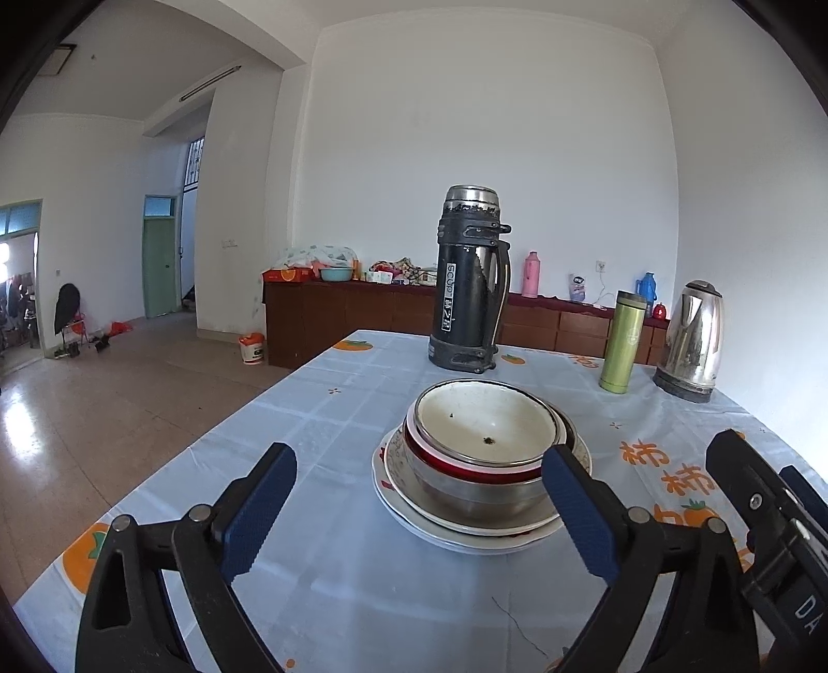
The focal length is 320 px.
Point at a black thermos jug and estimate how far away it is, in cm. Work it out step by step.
Location: (469, 282)
Edges: (436, 276), (510, 282)
Size in pixels = √((510 - 436)² + (282 - 276)²) = 74 px
Physical size ≈ 12.9 cm
Distance from the camera = focal length × physical size / size in pixels = 320 × 12.9 / 74 = 55.8 cm
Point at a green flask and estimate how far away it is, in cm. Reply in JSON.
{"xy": [622, 342], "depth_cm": 48.7}
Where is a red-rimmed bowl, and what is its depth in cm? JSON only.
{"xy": [454, 467], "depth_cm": 17.5}
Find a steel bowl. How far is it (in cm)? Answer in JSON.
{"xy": [476, 492], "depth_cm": 17.4}
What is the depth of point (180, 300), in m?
4.67
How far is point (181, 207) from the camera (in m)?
4.15
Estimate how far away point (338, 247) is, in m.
2.66
